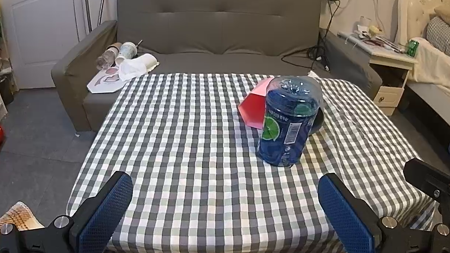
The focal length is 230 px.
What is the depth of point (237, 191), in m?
0.27
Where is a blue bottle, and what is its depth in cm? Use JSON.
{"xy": [293, 99], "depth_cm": 25.4}
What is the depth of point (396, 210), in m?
0.23
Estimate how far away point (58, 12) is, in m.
1.10
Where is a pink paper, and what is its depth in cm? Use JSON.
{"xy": [252, 109], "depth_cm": 36.5}
